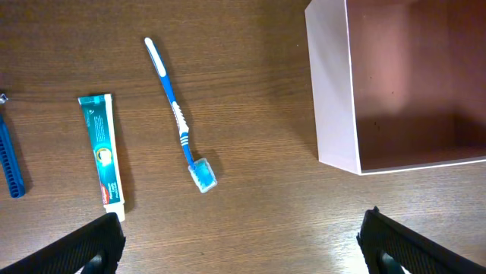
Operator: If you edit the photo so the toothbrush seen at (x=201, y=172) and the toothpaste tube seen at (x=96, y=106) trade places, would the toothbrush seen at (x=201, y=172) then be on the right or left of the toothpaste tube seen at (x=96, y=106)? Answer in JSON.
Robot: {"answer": "left"}
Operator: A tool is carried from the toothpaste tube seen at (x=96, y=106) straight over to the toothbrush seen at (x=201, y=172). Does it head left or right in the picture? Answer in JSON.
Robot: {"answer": "right"}
